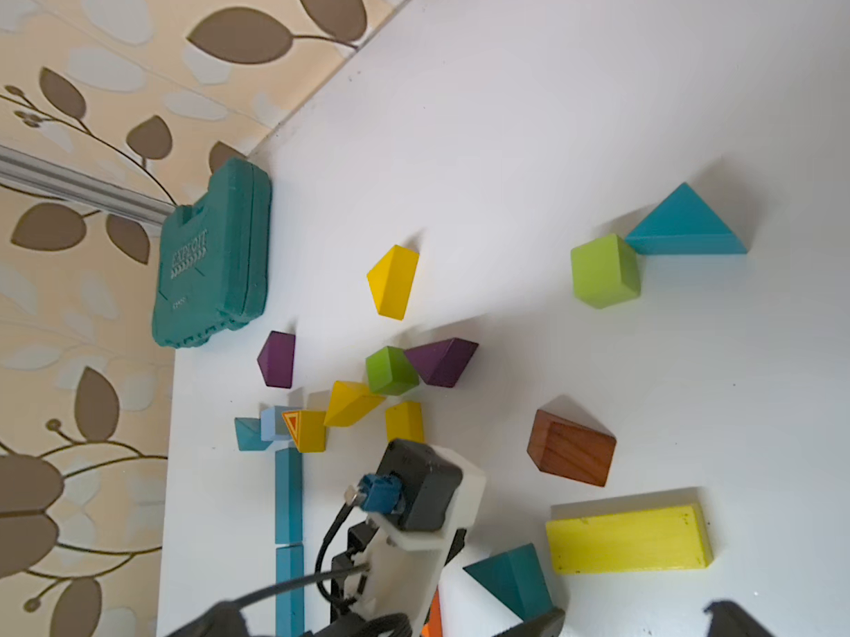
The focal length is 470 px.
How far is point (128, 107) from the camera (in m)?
0.61
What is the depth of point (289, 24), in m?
0.51
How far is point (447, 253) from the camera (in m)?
0.39
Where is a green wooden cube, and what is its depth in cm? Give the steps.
Pixel: (607, 284)
Endpoints: (573, 281), (636, 262)
Size in the image = √((636 − 573)² + (281 − 262)²) = 66 px
Physical size ≈ 3.8 cm
Depth = focal length × physical size / size in the image = 470 × 3.8 / 66 = 27.1 cm
